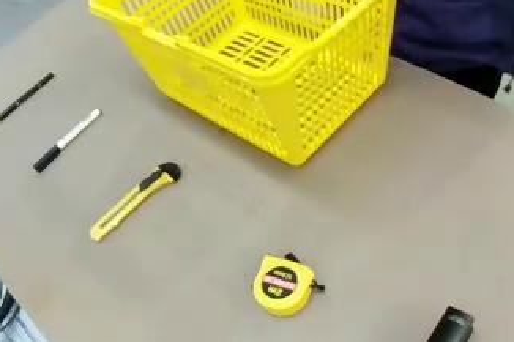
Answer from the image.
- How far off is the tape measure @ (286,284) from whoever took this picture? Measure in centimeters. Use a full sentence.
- Looking through the camera, the tape measure @ (286,284) is about 59.3cm away.
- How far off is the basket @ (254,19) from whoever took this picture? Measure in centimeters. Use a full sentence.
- Looking through the camera, the basket @ (254,19) is about 87.6cm away.
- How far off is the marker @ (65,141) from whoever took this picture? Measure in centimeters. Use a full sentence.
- Looking through the camera, the marker @ (65,141) is about 84.3cm away.
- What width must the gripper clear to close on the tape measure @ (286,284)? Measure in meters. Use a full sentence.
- The real width of the tape measure @ (286,284) is roughly 0.061m.
